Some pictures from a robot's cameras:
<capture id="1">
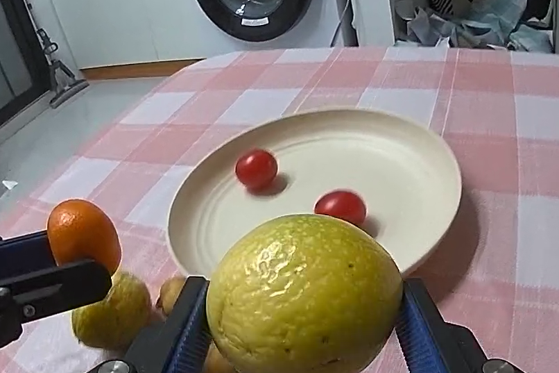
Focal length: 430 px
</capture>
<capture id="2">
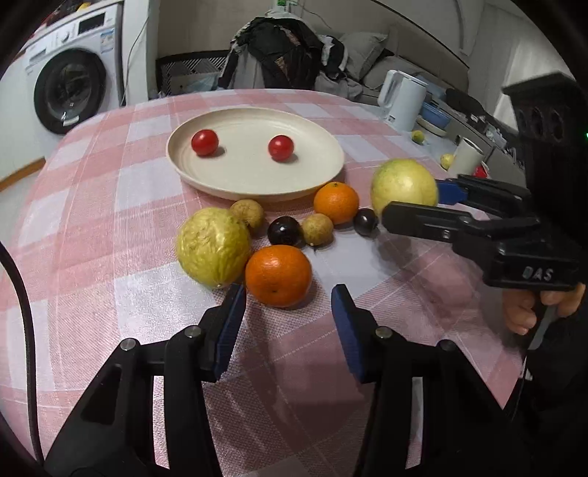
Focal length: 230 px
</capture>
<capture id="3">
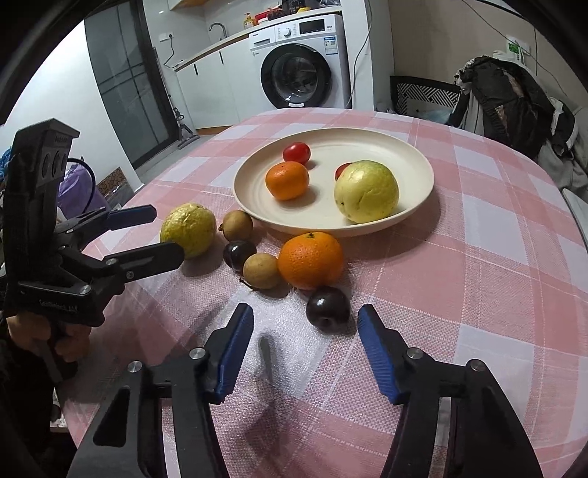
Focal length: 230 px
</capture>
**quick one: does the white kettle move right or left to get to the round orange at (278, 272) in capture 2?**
left

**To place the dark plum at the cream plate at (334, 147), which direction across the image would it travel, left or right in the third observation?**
right

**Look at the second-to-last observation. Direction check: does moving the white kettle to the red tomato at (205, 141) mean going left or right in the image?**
left

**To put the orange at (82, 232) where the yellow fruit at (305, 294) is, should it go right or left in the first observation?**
right

